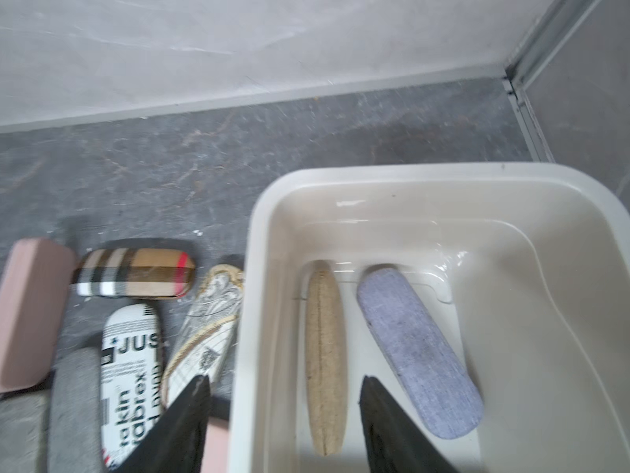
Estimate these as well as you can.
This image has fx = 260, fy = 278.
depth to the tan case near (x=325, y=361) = 24.4 cm
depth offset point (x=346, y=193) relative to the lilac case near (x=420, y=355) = -6.9 cm
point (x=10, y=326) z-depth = 25.4 cm
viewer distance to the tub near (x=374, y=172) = 18.7 cm
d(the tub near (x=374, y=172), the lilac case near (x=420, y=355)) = 17.7 cm
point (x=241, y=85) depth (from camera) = 43.3 cm
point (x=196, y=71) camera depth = 40.2 cm
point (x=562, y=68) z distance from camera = 40.5 cm
